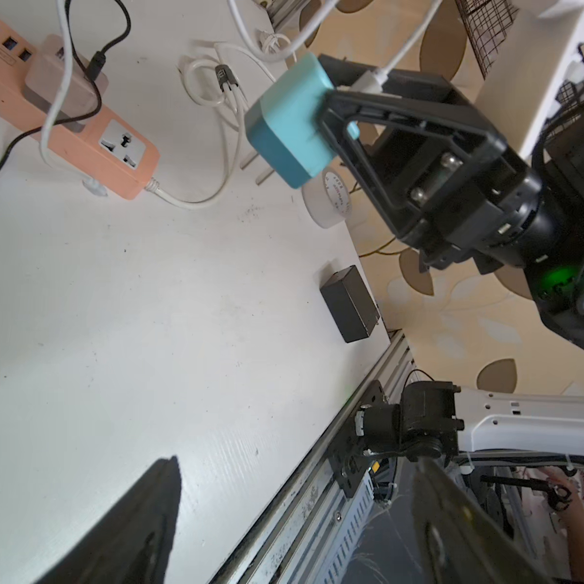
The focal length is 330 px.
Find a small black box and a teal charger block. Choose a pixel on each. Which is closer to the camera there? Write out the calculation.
Small black box: at (344, 293), depth ≈ 51.5 cm
Teal charger block: at (283, 135), depth ≈ 16.4 cm
Compare the depths: 16.4 < 51.5
Closer: teal charger block
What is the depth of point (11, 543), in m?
0.19
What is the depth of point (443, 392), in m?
0.43
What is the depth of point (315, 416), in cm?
43.6
